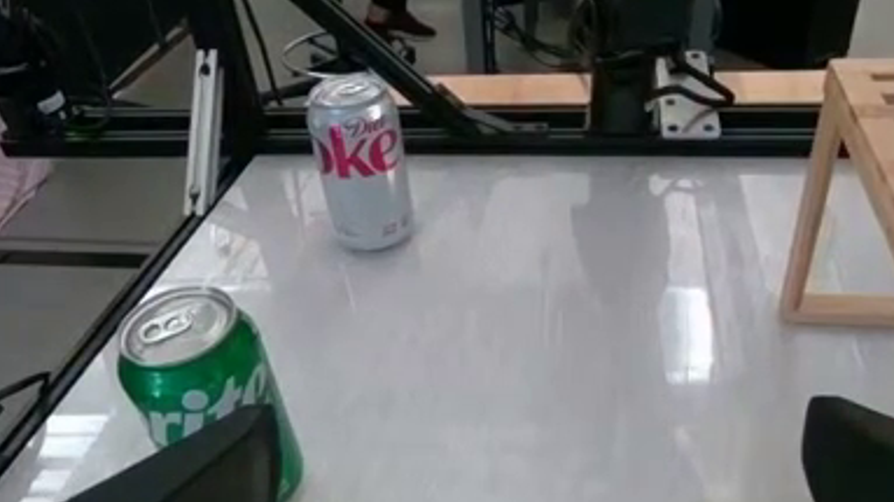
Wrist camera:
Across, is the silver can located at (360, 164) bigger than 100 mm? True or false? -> false
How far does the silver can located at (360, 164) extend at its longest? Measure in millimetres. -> 131 mm or so.
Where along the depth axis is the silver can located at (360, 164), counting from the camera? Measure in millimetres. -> Around 554 mm.
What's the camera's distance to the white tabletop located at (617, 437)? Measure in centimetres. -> 44.2 cm from the camera.
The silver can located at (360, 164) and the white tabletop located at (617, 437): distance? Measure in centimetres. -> I'd say 27.1 cm.
